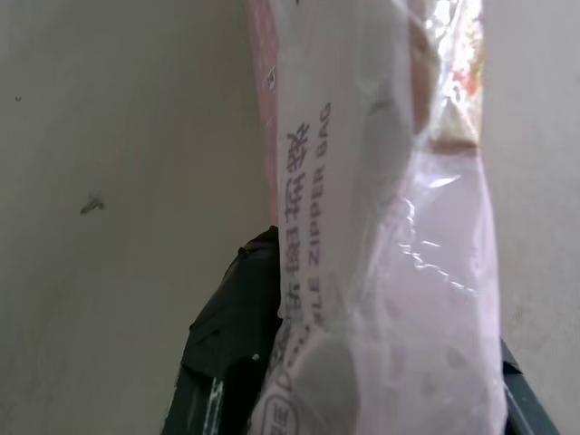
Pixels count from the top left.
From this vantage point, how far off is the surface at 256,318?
6.1 centimetres
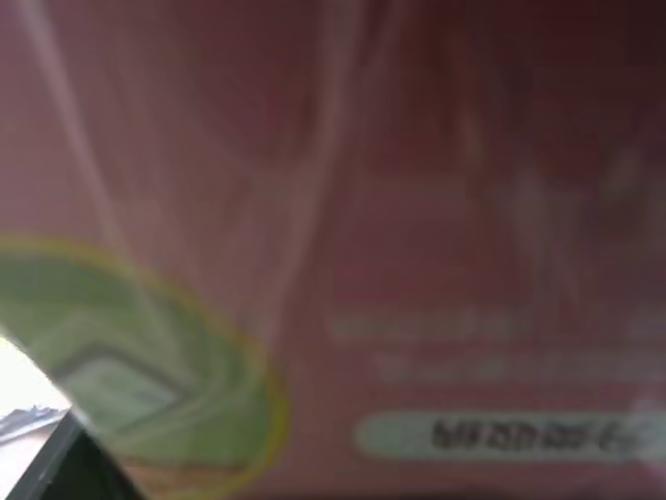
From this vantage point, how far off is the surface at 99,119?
5.1 centimetres
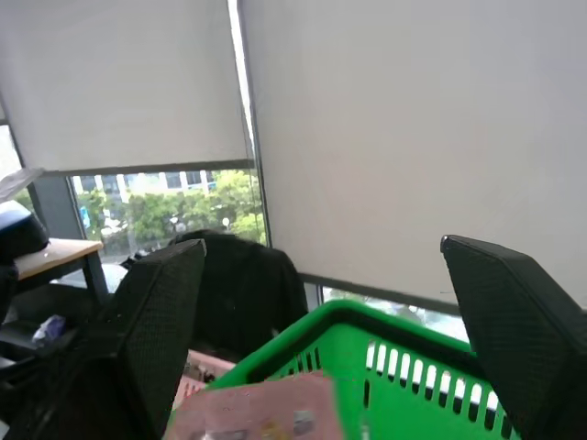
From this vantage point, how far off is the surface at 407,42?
64.1 centimetres
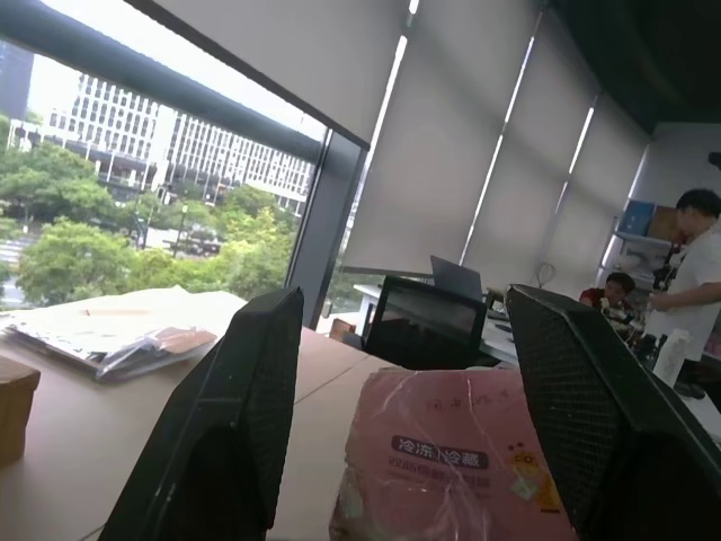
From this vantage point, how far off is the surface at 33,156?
92.0 centimetres
